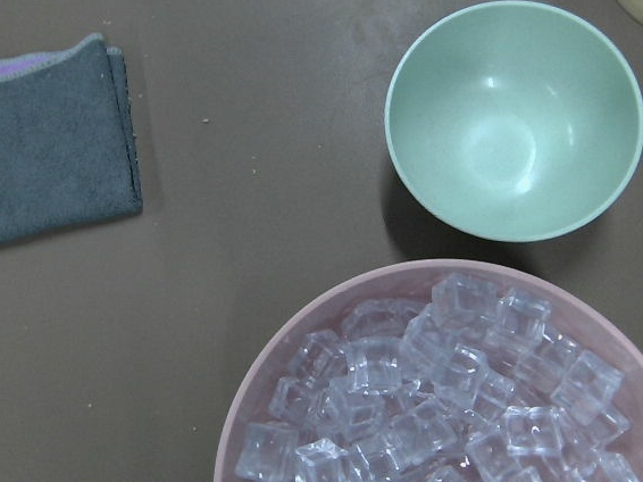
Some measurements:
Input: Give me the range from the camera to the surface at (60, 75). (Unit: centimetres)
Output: 36.2 cm
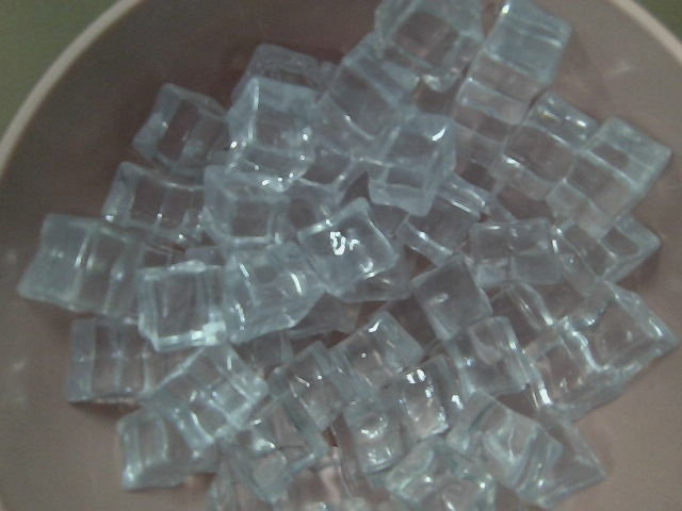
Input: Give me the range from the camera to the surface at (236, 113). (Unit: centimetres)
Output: 14.2 cm
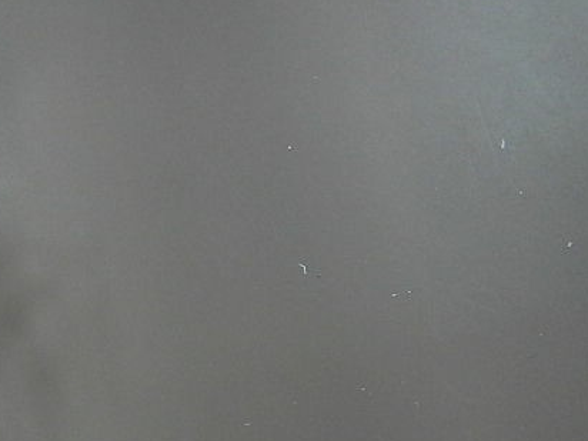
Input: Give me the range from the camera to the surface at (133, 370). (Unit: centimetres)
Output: 40.3 cm
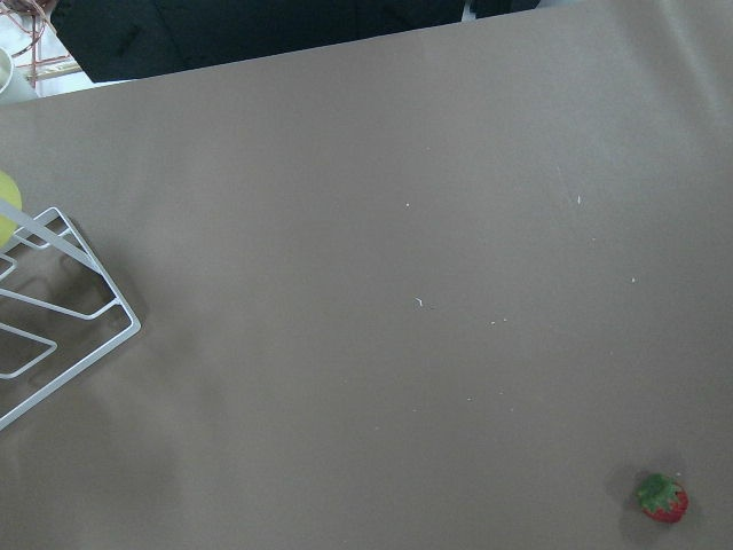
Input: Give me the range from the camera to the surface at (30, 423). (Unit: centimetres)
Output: 40.6 cm
